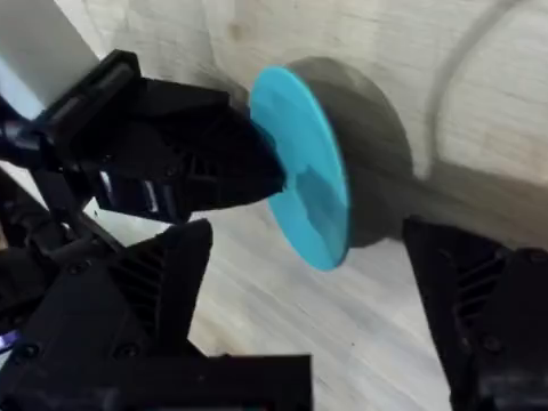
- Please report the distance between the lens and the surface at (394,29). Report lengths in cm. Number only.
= 18.5
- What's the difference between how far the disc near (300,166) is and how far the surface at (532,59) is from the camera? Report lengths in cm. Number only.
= 7.8
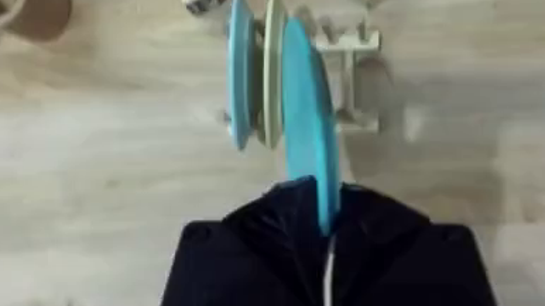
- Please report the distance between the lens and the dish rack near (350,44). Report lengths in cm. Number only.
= 41.7
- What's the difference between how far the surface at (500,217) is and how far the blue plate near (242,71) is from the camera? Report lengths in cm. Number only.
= 6.0
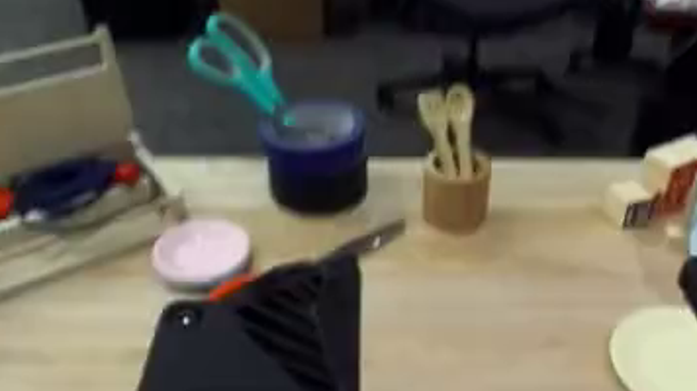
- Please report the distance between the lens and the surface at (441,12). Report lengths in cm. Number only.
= 218.8
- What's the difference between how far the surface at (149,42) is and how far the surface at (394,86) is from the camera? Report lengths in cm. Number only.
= 57.3
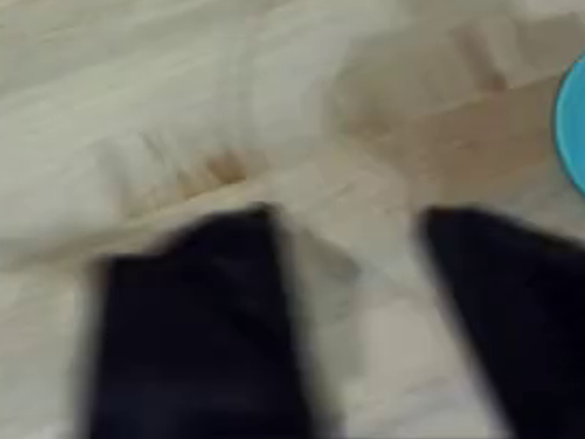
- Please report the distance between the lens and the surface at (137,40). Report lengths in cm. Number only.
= 44.6
